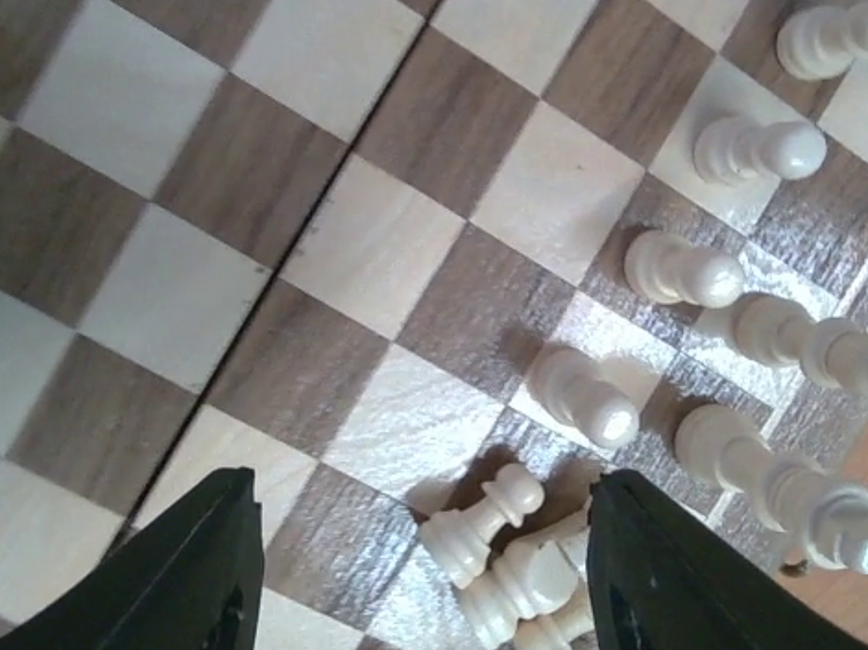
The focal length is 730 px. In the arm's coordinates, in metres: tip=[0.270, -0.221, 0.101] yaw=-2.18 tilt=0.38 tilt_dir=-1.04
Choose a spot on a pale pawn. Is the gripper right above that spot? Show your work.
Pale pawn: pixel (822, 41)
Going straight down, the gripper lands at: (379, 388)
Error right in the image ≈ 0.094 m
Error up in the image ≈ 0.073 m
Image right, in the arm's axes = (cos(yaw), sin(yaw)) = (cos(-2.18), sin(-2.18)) = (-0.572, -0.820)
Image up, in the arm's axes = (-sin(yaw), cos(yaw)) = (0.820, -0.572)
Move = error right · image right + error up · image up = 0.094 · (-0.572, -0.820) + 0.073 · (0.820, -0.572) = (0.006, -0.119) m
Goal = tip + move = (0.270, -0.221) + (0.006, -0.119) = (0.276, -0.340) m
Distance to move = √(0.006² + (-0.119)²) = 0.119 m
Lined up (within 0.02 m)? 0.119 ≥ 0.02, so no
